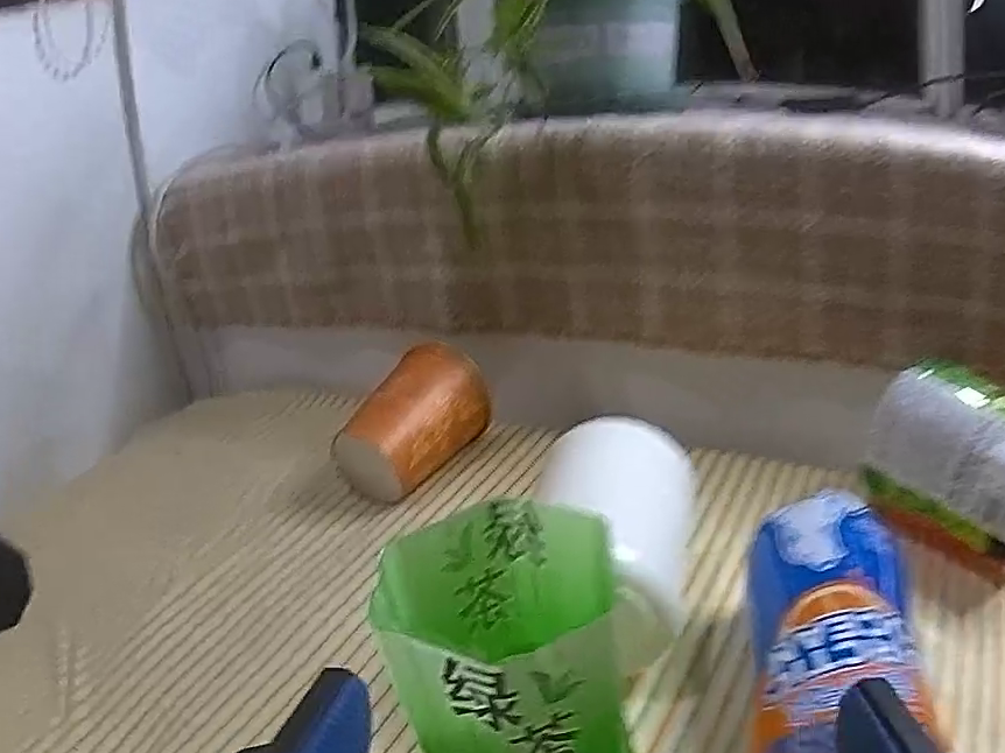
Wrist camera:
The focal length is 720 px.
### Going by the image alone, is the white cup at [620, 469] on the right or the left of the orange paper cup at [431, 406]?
right

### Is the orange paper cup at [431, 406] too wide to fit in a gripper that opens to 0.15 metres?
No

